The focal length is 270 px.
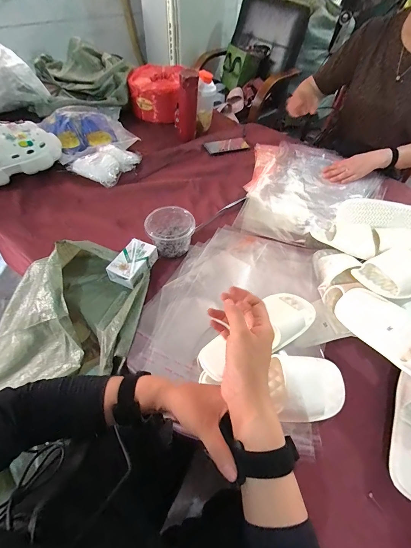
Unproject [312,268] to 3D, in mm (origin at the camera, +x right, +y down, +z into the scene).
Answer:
(248, -13, 625)

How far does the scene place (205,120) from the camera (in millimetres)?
1009

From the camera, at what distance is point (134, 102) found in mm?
1013

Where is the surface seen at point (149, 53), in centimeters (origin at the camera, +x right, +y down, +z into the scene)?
(-36.9, -144.7, 177.1)

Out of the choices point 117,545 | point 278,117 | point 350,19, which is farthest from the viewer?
point 278,117

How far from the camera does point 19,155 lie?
0.741 m

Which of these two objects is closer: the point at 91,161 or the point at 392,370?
the point at 392,370

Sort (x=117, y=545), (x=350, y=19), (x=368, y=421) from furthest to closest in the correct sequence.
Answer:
(x=350, y=19) → (x=368, y=421) → (x=117, y=545)

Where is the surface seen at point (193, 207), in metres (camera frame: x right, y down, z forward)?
(-0.036, -0.194, 0.781)

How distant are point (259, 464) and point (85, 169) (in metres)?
0.823

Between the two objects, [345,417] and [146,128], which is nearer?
[345,417]

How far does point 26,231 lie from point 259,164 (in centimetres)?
70.7

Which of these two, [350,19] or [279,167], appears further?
[350,19]

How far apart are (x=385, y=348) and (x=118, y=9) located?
2.538 metres

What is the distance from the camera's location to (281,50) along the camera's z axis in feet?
4.934

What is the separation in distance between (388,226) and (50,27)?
2.076m

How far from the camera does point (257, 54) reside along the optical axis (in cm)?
150.4

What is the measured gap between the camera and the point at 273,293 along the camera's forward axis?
0.587 meters

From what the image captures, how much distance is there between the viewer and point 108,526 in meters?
0.335

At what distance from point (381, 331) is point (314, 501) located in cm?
29.2

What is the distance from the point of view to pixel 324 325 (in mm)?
541

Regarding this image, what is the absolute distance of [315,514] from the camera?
400mm

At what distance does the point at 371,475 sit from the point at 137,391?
38.2 cm
